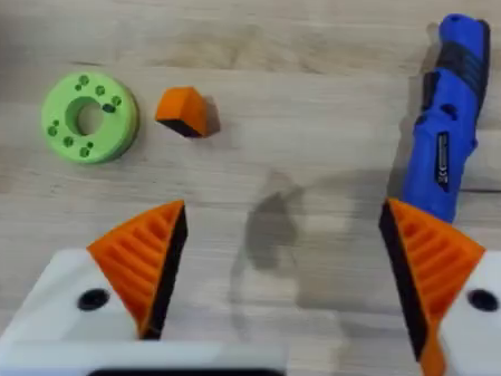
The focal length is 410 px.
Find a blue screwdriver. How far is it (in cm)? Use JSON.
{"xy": [452, 118], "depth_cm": 35.2}
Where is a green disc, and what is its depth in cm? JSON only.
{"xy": [89, 116], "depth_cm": 40.7}
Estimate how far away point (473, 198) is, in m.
0.39
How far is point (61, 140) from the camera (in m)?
0.39
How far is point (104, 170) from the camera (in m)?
0.41
